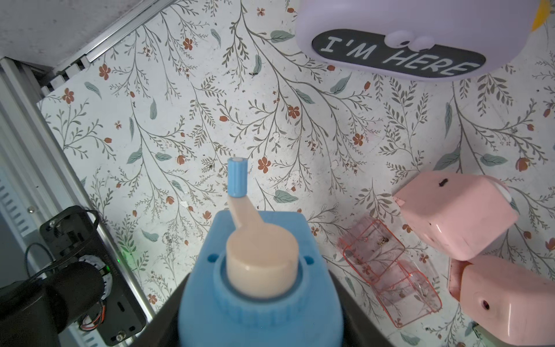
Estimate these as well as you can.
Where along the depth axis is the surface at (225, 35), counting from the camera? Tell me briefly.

The camera is 0.252 metres from the surface at (225, 35).

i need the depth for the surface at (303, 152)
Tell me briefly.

Maybe 0.258 metres.

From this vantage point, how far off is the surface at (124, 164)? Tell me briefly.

It's 0.276 metres away.

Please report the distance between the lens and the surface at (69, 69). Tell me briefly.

Around 0.286 metres.

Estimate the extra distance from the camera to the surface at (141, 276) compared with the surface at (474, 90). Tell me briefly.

by 0.051 metres

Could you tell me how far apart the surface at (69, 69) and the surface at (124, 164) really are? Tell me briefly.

They're about 0.160 metres apart.

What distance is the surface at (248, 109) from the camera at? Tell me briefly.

It's roughly 0.258 metres from the lens.

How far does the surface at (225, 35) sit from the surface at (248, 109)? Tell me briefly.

Best guess: 0.093 metres.

